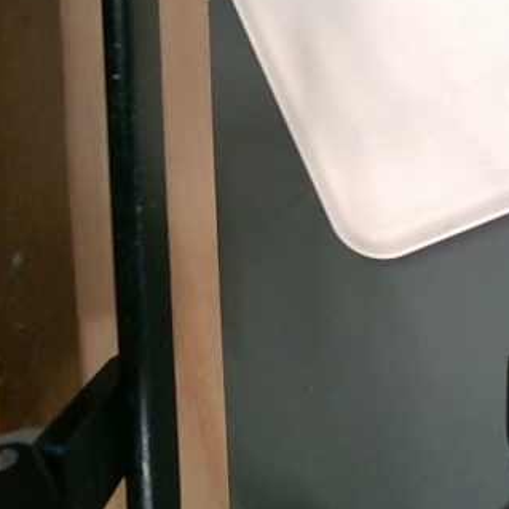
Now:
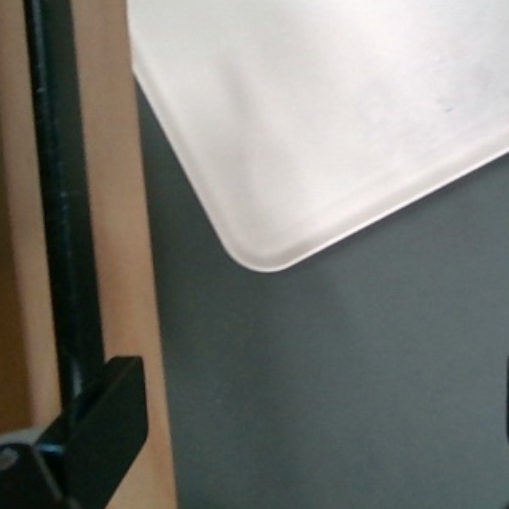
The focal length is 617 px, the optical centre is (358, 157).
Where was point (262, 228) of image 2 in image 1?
[374, 211]
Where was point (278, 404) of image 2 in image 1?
[377, 399]
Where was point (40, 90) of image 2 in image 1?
moved
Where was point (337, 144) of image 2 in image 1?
[466, 125]
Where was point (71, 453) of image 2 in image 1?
on the gripper
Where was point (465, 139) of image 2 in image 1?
out of view
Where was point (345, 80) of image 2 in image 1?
[482, 54]
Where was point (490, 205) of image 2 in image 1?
out of view
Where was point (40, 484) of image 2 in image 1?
on the gripper
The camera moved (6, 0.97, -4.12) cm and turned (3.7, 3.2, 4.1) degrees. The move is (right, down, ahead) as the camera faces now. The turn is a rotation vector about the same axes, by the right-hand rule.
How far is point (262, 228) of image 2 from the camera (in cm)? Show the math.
Same point in image 1: (374, 211)
Lens distortion: small
With the camera's turn undone = (374, 211) rotated by (-3.7, -3.2, -4.1) degrees = (345, 251)
Shift in x = 345 − 262 = 83 px
Pixels from centre = 345 − 358 = -13 px
Depth = (focal length × move right − pixels from centre × move ahead) ÷ shift = (617 × 6 − (-13) × (-4.12)) ÷ 83 = (3702 − 53.56) ÷ 83 = 3648.44 ÷ 83 = 44.0 cm
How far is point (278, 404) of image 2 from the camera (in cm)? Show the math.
Same point in image 1: (377, 399)
Lens distortion: small
With the camera's turn undone = (377, 399) rotated by (-3.7, -3.2, -4.1) degrees = (362, 445)
Shift in x = 362 − 278 = 84 px
Pixels from centre = 362 − 358 = 4 px
Depth = (focal length × move right − pixels from centre × move ahead) ÷ shift = (617 × 6 − 4 × (-4.12)) ÷ 84 = (3702 − (-16.48)) ÷ 84 = 3718.48 ÷ 84 = 44.3 cm
